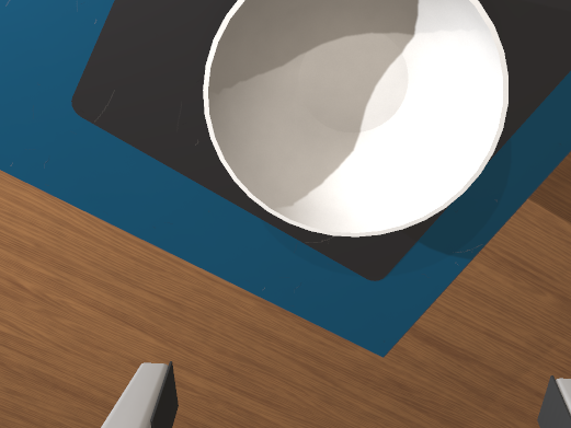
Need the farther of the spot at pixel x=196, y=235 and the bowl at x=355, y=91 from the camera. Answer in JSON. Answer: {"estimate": "spot at pixel x=196, y=235"}
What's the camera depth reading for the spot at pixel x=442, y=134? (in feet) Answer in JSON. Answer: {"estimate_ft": 1.3}
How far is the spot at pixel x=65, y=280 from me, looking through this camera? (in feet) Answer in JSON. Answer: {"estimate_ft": 5.1}
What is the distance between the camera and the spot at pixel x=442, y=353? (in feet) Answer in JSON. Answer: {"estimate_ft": 5.1}
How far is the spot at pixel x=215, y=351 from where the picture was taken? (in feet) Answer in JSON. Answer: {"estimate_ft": 5.3}
